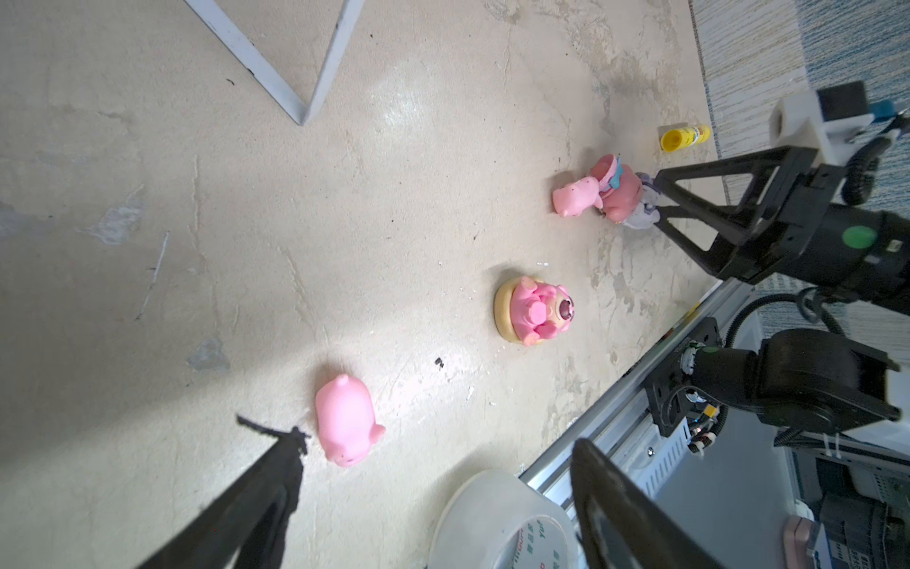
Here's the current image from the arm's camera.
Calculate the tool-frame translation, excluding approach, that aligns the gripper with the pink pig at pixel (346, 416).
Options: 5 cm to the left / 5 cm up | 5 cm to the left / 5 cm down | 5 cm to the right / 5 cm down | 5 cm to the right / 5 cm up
5 cm to the left / 5 cm down
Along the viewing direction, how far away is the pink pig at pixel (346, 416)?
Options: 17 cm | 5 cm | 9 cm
17 cm
